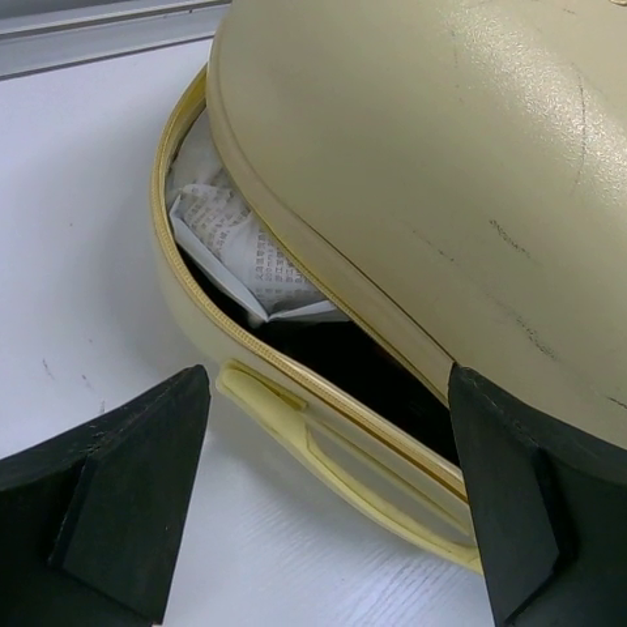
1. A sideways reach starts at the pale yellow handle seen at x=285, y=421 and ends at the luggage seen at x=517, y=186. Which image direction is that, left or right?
Right.
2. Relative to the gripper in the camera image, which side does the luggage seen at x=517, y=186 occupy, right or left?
Right.
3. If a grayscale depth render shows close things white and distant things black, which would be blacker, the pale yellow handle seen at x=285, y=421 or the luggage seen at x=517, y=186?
The pale yellow handle.
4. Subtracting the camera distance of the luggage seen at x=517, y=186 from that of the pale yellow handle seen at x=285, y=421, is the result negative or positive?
Positive.
